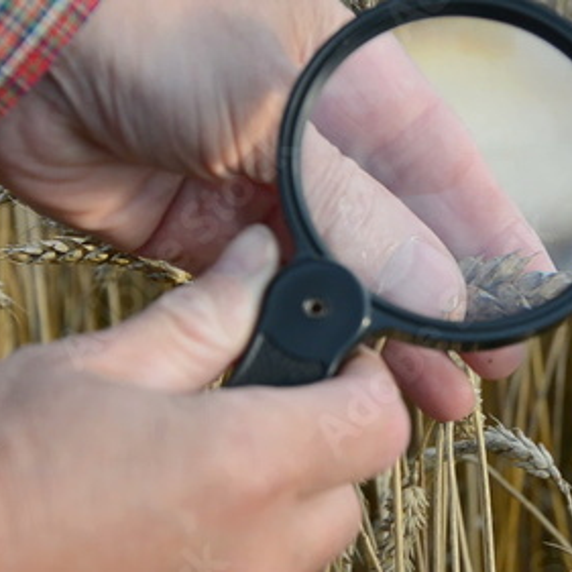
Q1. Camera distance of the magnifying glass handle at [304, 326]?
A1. 37.6 centimetres

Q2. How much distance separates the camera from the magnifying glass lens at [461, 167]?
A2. 46.4 centimetres

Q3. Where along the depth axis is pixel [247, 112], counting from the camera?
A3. 44.4 centimetres

